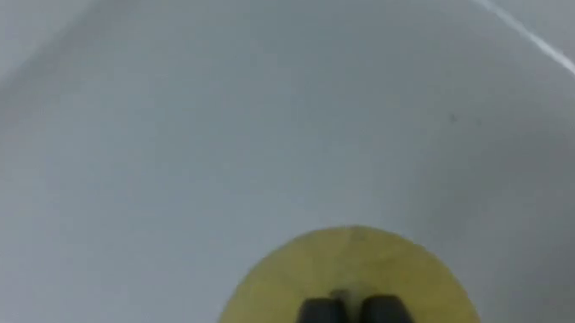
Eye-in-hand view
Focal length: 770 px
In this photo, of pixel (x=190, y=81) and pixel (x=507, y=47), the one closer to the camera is pixel (x=507, y=47).
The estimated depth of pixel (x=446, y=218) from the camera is 0.209 m.
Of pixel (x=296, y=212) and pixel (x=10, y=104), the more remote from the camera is pixel (x=10, y=104).
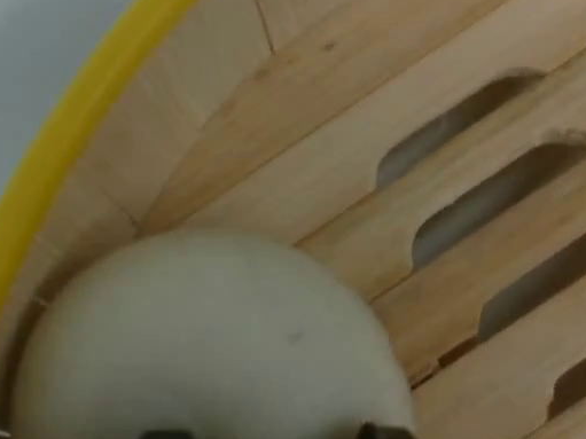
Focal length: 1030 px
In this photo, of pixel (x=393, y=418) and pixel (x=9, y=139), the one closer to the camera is pixel (x=393, y=418).
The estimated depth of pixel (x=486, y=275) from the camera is 0.172 m.
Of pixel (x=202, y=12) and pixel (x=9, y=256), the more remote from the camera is pixel (x=202, y=12).
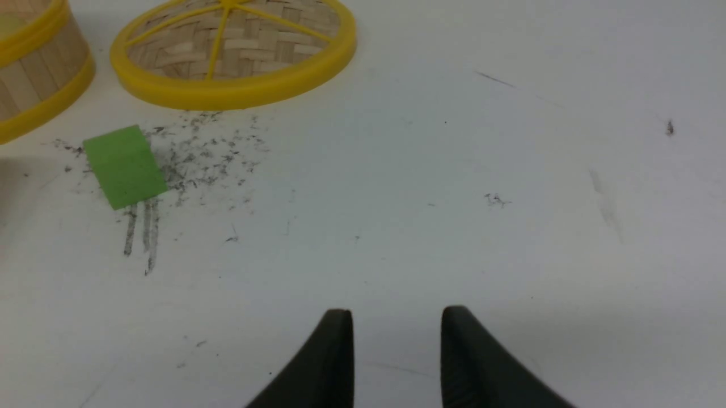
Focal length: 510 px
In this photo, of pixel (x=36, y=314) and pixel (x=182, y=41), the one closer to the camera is pixel (x=36, y=314).
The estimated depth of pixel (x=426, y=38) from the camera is 0.497 m.
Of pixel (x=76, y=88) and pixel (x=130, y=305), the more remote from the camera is pixel (x=76, y=88).
